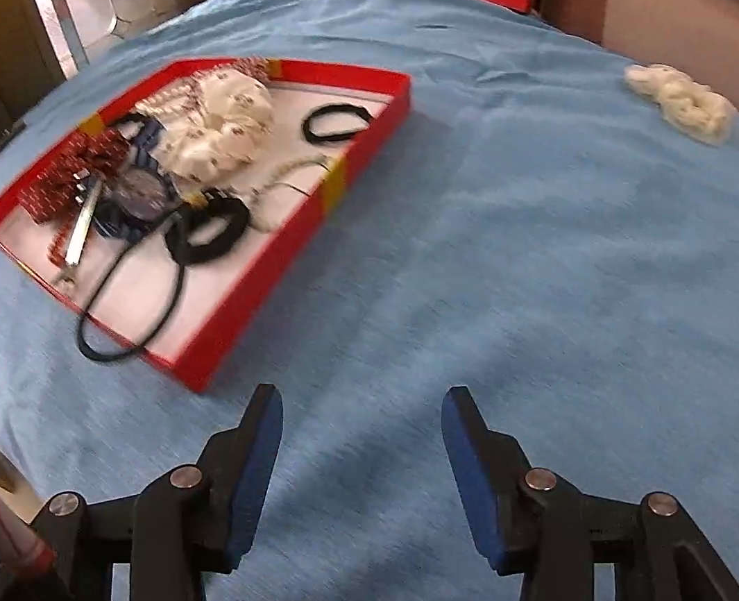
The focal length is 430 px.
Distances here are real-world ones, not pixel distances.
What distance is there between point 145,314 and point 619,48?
622mm

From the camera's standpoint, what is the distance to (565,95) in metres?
0.327

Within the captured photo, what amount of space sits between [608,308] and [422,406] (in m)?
0.112

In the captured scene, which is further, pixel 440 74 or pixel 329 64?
pixel 440 74

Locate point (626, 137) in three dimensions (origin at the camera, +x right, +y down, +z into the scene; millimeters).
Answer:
(210, -130, 283)

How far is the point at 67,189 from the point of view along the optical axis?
0.240 m

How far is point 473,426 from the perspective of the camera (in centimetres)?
9.7

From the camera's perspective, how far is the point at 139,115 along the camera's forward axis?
1.050ft

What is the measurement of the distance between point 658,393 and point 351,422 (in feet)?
0.474

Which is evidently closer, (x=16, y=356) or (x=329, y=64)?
(x=16, y=356)

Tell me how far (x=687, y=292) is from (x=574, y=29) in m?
0.467

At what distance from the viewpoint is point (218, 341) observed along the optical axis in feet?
0.587

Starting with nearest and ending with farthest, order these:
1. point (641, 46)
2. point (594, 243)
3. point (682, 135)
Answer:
1. point (594, 243)
2. point (682, 135)
3. point (641, 46)

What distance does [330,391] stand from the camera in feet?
0.580

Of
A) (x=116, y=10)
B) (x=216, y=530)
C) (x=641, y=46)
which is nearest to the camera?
(x=216, y=530)

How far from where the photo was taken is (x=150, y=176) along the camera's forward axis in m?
0.231

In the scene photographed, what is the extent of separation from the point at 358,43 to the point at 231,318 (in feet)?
1.198

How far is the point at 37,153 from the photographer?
0.326 metres

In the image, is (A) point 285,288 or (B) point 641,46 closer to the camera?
(A) point 285,288

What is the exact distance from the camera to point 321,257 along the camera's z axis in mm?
224

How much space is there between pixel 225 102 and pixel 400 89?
12.0 centimetres

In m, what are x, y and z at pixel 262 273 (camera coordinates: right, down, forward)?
(-0.050, -0.012, 0.195)

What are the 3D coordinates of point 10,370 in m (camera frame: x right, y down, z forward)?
(-0.212, 0.044, 0.183)
